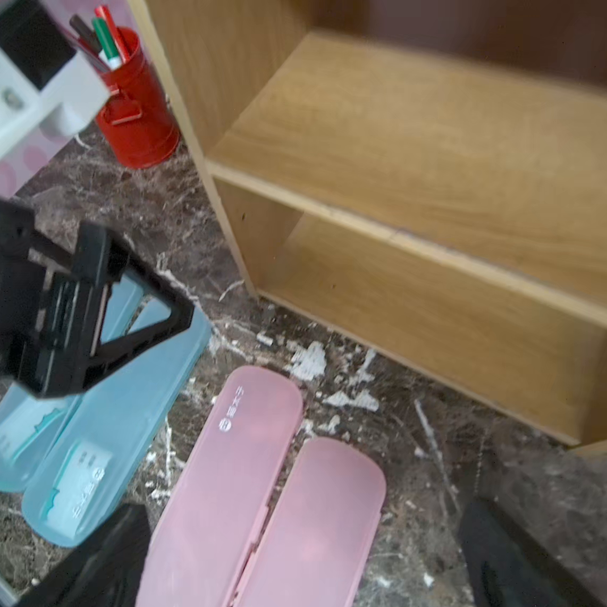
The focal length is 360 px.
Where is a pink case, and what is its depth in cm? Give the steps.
Location: (303, 570)
Edges: (263, 533), (363, 569)
Size in pixels = √((363 − 263)² + (569 − 533)²) = 106 px
True size ≈ 7.7 cm
Distance = focal length × true size / size in pixels = 360 × 7.7 / 106 = 26.2 cm
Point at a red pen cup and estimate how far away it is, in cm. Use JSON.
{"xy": [137, 125], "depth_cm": 44.1}
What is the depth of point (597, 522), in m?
0.27
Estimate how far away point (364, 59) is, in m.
0.25
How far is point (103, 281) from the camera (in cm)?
14.3
